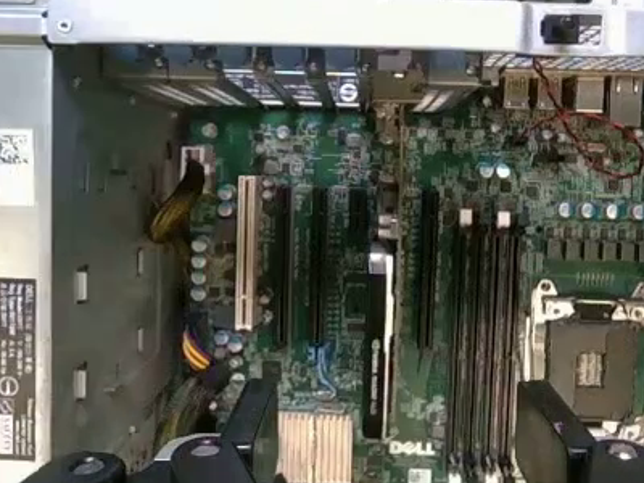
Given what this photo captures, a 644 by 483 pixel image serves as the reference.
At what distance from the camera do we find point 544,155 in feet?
1.133

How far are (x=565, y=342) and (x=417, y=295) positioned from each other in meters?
0.087

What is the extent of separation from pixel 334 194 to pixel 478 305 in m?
0.102

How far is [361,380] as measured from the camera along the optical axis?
1.194ft

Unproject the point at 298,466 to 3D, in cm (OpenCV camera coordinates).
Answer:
(-1.3, 12.7, 36.7)

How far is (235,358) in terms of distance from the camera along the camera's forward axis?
36.6 cm

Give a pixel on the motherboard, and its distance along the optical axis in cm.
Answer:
(477, 185), 35.0 cm

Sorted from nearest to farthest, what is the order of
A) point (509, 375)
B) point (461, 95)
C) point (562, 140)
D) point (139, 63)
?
1. point (139, 63)
2. point (461, 95)
3. point (562, 140)
4. point (509, 375)

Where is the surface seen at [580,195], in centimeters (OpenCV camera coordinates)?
(14.4, -2.6, 34.7)

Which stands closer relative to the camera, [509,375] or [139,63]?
[139,63]

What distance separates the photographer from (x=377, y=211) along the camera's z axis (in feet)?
1.159

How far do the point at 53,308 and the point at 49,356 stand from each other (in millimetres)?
16

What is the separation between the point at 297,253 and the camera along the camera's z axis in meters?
0.361

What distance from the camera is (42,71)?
0.697 ft

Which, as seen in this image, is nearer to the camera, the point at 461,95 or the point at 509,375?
the point at 461,95

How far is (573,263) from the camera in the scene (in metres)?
0.350

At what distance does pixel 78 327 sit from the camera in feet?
0.800

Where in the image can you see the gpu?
(379, 340)

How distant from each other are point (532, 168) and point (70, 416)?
258mm
